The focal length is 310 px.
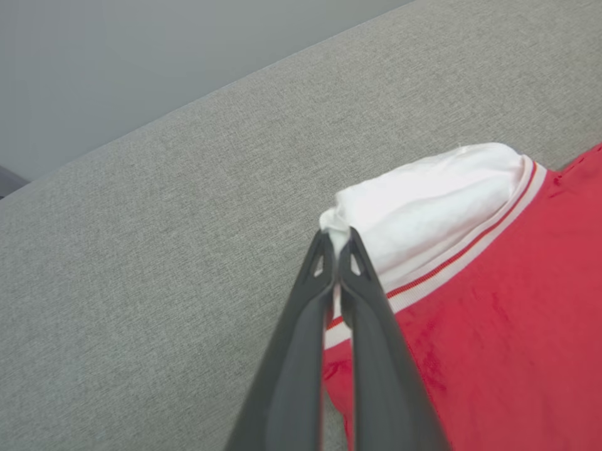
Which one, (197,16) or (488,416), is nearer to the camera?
(488,416)

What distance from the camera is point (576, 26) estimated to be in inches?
8.41

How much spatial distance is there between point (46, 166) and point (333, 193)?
47.5 centimetres

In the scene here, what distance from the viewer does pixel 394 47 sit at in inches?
9.03

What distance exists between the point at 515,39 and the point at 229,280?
274 millimetres

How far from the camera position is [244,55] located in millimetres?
417

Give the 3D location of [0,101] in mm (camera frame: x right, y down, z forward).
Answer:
(-339, -140, 348)

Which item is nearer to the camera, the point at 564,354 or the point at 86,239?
the point at 564,354

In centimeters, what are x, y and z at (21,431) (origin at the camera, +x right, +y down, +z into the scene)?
(-15.0, 11.0, 16.7)

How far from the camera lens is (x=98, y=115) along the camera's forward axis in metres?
0.417

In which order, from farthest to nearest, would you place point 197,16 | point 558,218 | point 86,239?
point 197,16
point 86,239
point 558,218

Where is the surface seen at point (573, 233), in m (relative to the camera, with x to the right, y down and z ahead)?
(0.155, 0.005, 0.159)

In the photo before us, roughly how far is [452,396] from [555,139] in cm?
17.1

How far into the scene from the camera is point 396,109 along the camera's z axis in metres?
0.203

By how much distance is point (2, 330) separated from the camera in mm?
188

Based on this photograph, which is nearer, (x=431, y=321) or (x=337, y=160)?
(x=431, y=321)

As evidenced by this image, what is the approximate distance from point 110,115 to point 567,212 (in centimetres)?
50.8

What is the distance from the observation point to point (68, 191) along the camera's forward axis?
22.3 cm

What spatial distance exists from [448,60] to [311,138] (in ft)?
0.402

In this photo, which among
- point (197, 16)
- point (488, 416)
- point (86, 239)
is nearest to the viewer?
point (488, 416)

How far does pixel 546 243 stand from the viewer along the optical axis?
6.22 inches

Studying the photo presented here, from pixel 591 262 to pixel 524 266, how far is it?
0.039 metres

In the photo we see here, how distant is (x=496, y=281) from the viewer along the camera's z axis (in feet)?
0.507
